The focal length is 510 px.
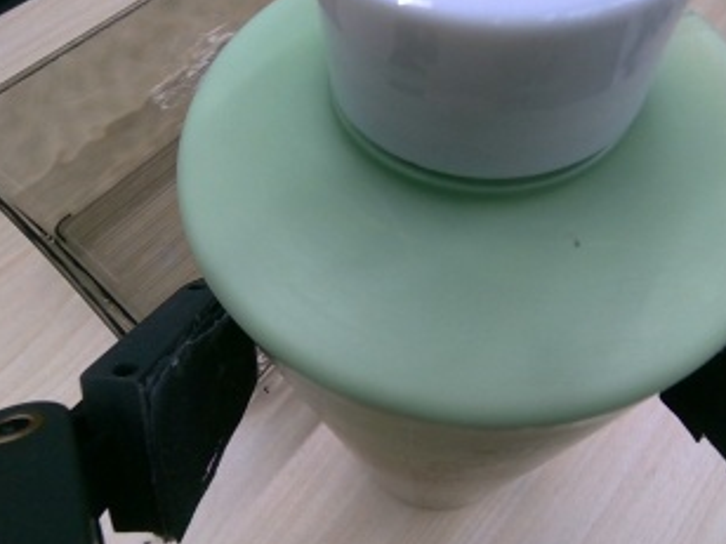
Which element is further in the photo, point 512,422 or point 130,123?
point 130,123

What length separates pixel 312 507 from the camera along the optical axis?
0.214 metres

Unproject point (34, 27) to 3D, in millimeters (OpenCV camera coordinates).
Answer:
(-229, -172, 381)

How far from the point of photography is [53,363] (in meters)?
0.259

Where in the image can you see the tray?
[67,168]

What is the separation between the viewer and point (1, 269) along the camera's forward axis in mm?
287

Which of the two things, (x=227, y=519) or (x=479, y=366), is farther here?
(x=227, y=519)

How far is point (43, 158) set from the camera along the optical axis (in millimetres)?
267

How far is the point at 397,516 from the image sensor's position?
0.208 metres

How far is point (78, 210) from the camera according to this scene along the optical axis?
0.296 m

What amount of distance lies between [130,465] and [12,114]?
23.7 centimetres

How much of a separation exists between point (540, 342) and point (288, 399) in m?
0.196

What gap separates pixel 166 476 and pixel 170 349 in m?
0.017

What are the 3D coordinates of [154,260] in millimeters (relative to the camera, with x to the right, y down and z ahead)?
(-107, -6, 277)

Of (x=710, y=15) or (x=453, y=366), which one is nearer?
(x=453, y=366)

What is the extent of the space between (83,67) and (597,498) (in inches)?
11.83

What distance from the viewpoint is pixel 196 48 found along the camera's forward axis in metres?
0.290

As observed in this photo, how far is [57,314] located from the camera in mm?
271

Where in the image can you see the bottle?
[479, 262]
